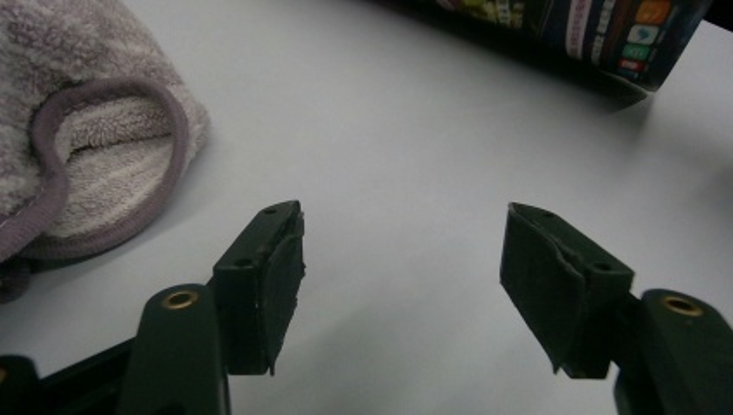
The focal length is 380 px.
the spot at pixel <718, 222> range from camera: 0.201 m
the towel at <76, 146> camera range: 0.137 m
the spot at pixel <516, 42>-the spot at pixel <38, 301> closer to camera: The spot at pixel <38, 301>
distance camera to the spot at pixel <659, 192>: 0.208 m
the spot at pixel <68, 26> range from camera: 0.126 m
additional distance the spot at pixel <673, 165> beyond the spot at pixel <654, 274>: 0.060 m
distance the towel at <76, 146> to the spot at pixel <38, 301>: 0.057 m
